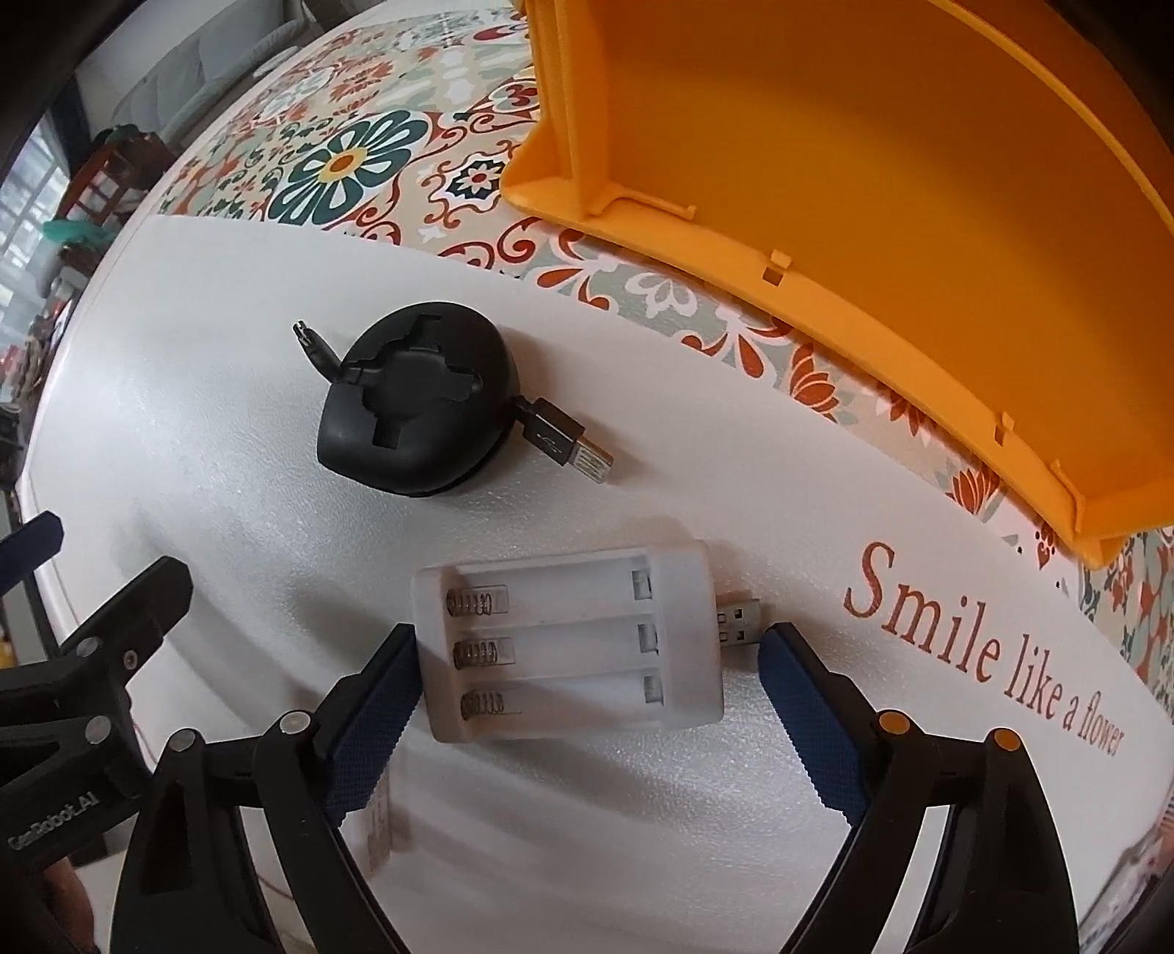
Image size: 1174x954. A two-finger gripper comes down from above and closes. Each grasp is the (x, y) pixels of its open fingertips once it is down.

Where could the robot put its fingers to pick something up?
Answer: [[445, 539], [452, 299]]

